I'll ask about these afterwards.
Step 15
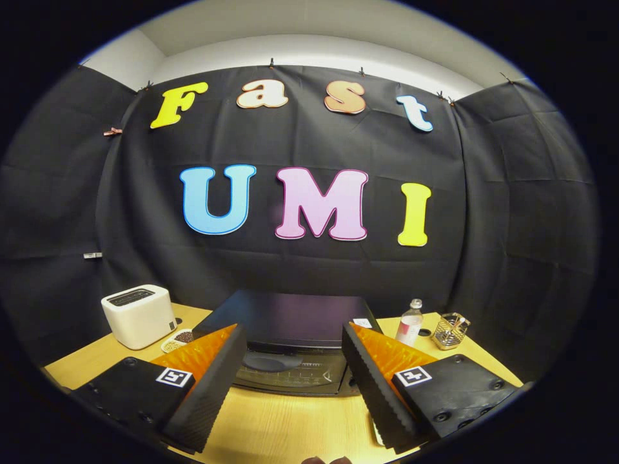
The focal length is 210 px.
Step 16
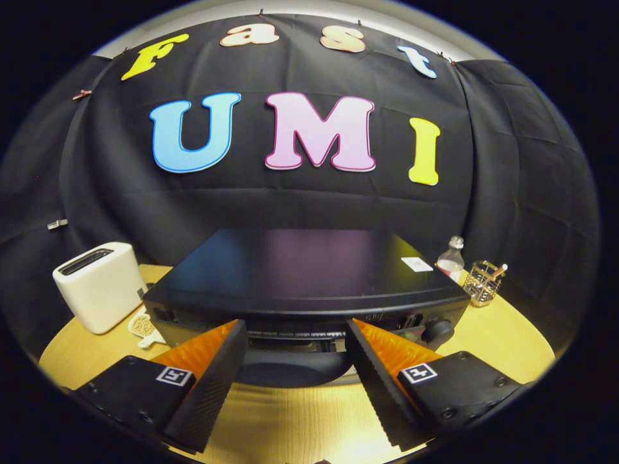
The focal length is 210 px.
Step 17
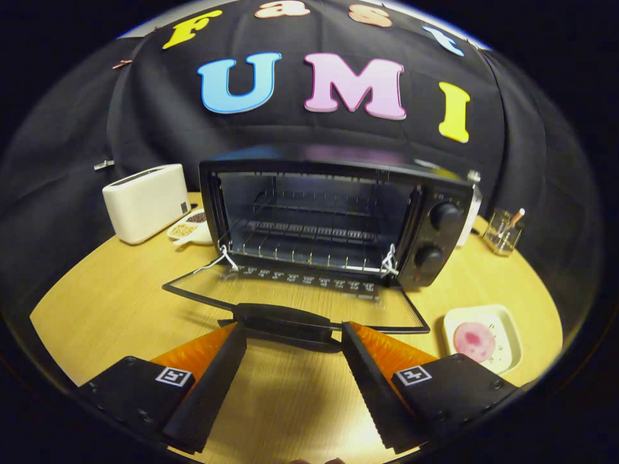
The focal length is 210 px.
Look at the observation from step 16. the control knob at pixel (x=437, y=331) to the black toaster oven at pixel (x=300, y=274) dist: 15.7 cm
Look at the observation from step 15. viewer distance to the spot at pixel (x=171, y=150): 73.3 cm
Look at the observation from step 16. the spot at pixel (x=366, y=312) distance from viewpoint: 15.4 cm
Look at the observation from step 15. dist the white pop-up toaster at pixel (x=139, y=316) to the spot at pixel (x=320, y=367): 45.2 cm
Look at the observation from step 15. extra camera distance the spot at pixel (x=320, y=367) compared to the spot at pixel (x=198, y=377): 20.9 cm
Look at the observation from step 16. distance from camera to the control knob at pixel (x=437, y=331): 15.4 cm
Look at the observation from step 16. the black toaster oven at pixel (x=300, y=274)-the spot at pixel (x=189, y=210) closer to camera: the black toaster oven at pixel (x=300, y=274)
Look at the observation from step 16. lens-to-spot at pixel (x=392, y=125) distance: 62.3 cm
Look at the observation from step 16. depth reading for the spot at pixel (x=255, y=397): 19.7 cm
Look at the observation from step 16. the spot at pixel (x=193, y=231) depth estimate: 60.9 cm
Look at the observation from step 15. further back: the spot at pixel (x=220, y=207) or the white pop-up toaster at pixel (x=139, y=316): the spot at pixel (x=220, y=207)
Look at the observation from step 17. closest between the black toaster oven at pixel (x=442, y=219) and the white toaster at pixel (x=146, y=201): the black toaster oven
